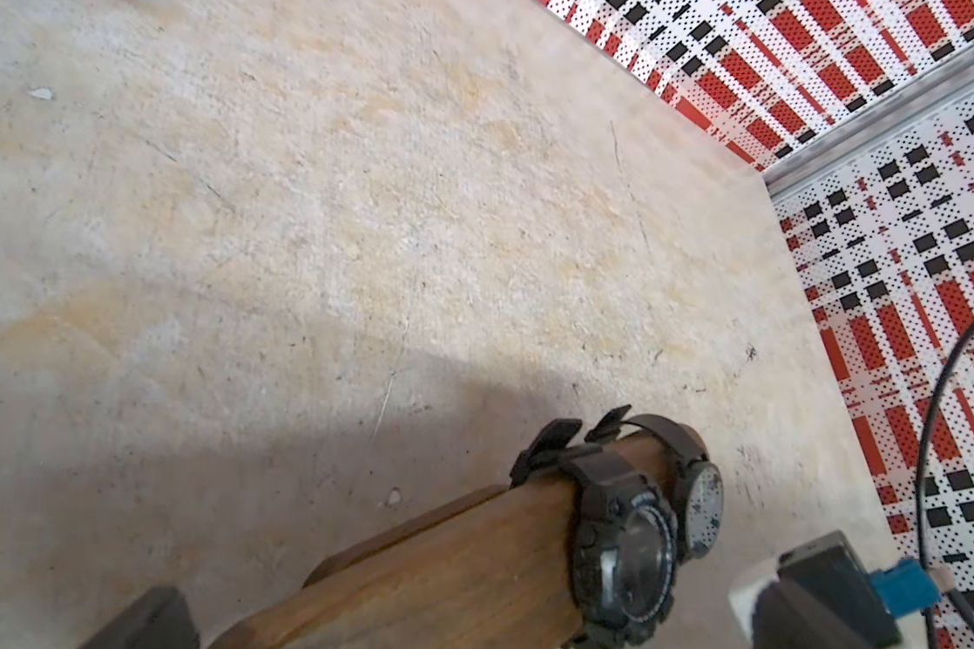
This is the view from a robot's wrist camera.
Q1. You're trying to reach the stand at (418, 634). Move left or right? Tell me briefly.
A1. Easy: left.

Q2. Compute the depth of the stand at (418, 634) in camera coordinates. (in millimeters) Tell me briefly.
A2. Maybe 164 millimetres.

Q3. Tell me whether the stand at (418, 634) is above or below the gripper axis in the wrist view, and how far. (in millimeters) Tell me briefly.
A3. Approximately 68 millimetres down.

